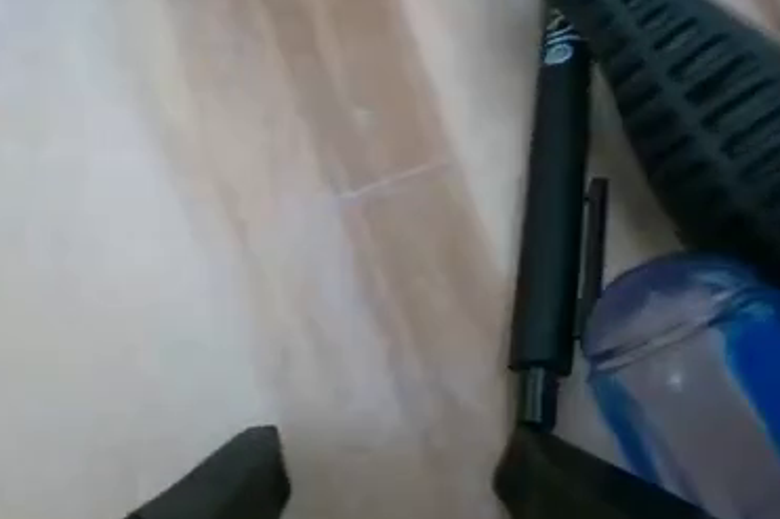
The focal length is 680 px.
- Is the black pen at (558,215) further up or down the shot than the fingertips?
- Up.
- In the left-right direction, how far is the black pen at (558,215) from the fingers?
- Right by 25 millimeters.
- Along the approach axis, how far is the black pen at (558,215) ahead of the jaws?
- Roughly 12 millimeters.
